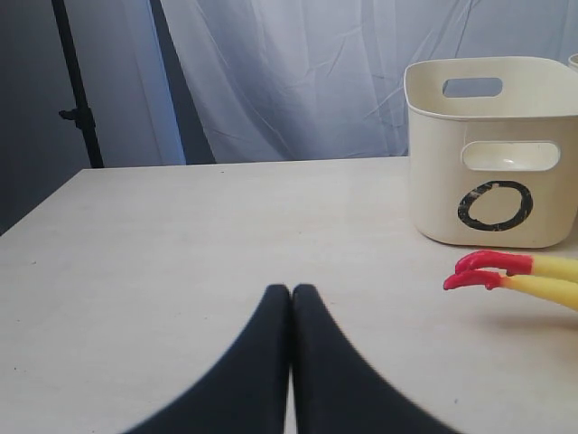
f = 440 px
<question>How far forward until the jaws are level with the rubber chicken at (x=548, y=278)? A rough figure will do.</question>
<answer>18cm</answer>
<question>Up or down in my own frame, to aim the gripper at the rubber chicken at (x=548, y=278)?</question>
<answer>down</answer>
